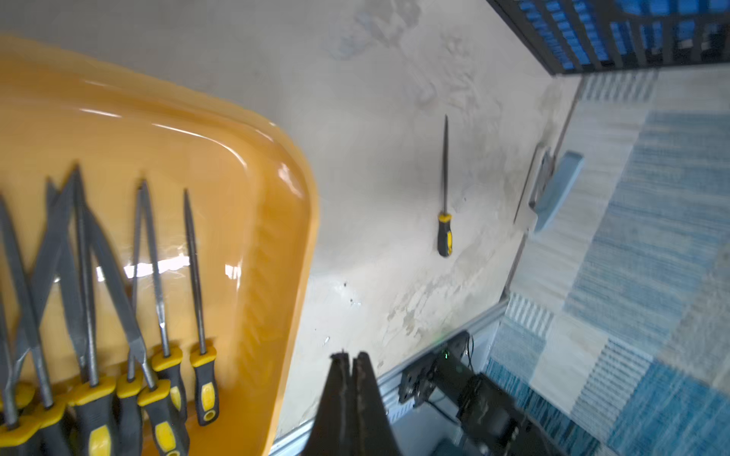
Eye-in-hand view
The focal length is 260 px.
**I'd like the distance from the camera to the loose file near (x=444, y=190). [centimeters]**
It's about 32.2 centimeters away.

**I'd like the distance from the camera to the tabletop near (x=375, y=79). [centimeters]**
It's about 21.5 centimeters away.

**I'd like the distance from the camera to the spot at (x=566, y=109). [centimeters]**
It's about 47.9 centimeters away.

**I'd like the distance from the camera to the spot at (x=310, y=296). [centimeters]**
It's about 24.5 centimeters away.

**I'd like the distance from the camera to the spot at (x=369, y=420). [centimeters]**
It's about 6.4 centimeters away.

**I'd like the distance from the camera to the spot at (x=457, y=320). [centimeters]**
It's about 48.0 centimeters away.

